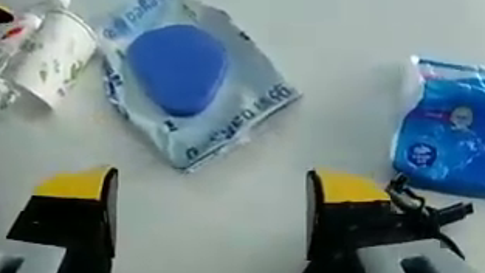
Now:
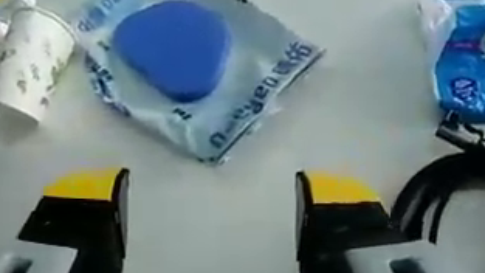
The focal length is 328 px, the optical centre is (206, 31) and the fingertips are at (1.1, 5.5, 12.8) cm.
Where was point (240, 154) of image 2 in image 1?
[208, 170]
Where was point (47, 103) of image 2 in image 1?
[62, 94]
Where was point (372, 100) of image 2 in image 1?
[333, 147]
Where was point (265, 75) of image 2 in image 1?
[245, 107]
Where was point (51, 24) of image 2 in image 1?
[78, 27]
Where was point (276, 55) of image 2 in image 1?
[260, 91]
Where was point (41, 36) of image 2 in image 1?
[66, 36]
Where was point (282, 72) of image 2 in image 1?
[261, 107]
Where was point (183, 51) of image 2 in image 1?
[184, 72]
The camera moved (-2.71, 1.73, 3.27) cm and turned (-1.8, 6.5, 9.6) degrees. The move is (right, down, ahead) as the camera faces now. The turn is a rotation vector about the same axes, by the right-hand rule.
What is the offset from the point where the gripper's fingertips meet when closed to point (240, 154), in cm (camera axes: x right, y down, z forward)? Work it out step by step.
In image 1: (208, 170)
Lens distortion: small
Without the rotation = (208, 170) rotated by (1.8, -6.5, -9.6) degrees = (193, 159)
Disparity in x = 193 − 240 = -47 px
Pixels from centre = 193 − 206 = -13 px
Depth = (focal length × move right − pixels from centre × move ahead) ÷ disparity = (328 × (-2.71) − (-13) × 3.27) ÷ (-47) = (-888.88 − (-42.51)) ÷ (-47) = -846.37 ÷ (-47) = 18.0 cm
Right of the camera ≈ 2.0 cm
Down from the camera ≈ 7.1 cm
Offset = (right, down, depth) − fingertips = (2.0, 7.1, 18.0) − (1.1, 5.5, 12.8) = (0.9, 1.6, 5.2) cm
If I closed now, would that point be between the fingertips? no
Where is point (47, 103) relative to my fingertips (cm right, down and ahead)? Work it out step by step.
In image 1: (62, 94)
Lens distortion: too large to triangulate
Depth ≈ 24.0 cm
Right of the camera ≈ -12.9 cm
Down from the camera ≈ 5.9 cm
Offset = (right, down, depth) − fingertips = (-12.9, 5.9, 24.0) − (1.1, 5.5, 12.8) = (-14.0, 0.4, 11.2) cm
If I closed now, would that point be between the fingertips? no
